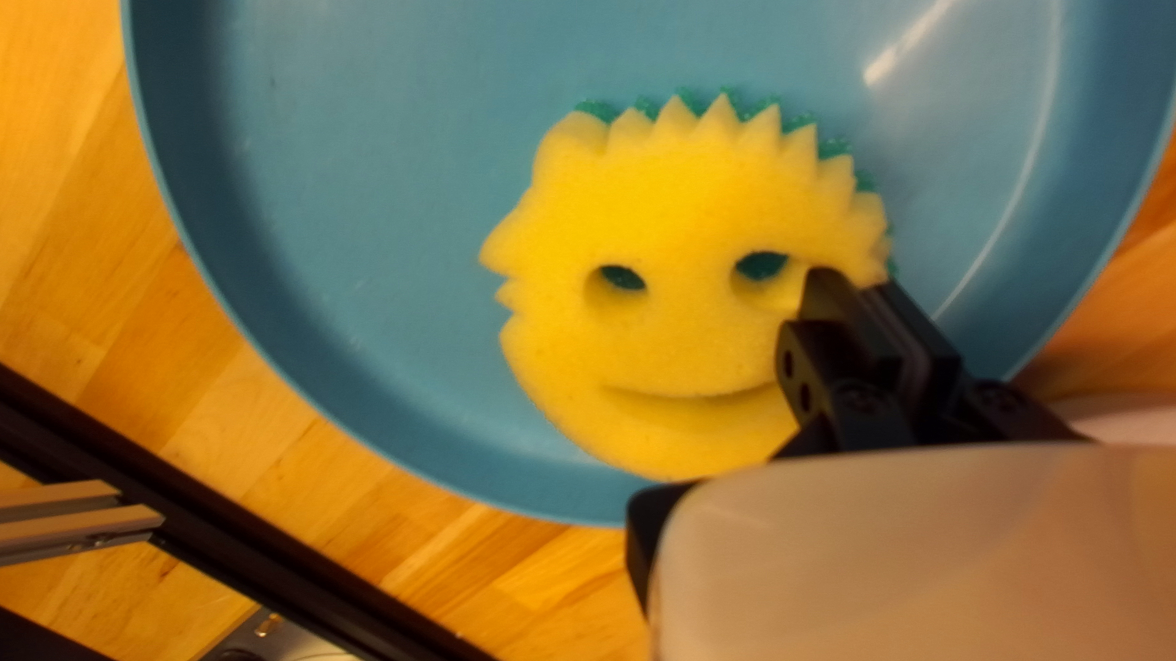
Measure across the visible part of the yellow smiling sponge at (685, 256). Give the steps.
Physical size ≈ 10.0 cm
Opposite edges: (574, 442), (777, 105)
Size in the image = √((777 − 574)² + (442 − 105)²) = 393 px
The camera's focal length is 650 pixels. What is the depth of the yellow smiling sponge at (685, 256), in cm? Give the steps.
Distance = focal length × physical size ÷ size in the image = 650 × 10.0 ÷ 393 = 16.5 cm
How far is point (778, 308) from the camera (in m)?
0.156
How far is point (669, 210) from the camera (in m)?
0.147
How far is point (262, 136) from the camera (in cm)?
18.8
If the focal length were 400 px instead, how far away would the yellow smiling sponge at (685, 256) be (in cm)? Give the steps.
Distance = focal length × physical size ÷ size in the image = 400 × 10.0 ÷ 393 = 10.2 cm
